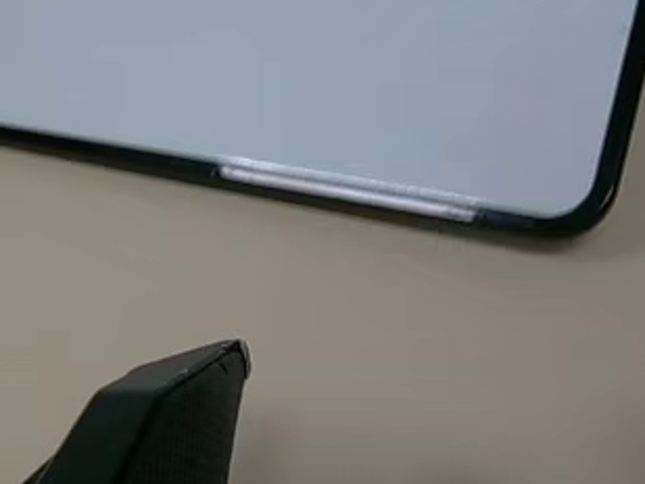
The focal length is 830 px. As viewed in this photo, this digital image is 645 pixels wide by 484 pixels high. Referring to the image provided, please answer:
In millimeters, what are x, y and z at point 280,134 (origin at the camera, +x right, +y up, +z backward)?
(-10, 26, -210)

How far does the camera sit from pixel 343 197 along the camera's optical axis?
0.665ft

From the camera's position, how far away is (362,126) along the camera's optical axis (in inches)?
7.96

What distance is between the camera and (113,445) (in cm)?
7.1

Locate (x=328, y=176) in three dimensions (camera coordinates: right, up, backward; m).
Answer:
(0.002, 0.016, -0.202)

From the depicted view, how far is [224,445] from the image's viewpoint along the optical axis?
95 millimetres

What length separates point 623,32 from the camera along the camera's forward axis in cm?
18.2

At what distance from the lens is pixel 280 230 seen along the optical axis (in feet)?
0.691

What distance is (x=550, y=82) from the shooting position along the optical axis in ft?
0.610

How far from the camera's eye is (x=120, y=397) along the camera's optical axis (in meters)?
0.077

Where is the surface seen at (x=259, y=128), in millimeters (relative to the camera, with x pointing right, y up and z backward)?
(-15, 28, -213)

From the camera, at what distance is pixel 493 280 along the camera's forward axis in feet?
0.615

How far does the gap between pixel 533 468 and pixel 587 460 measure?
10mm
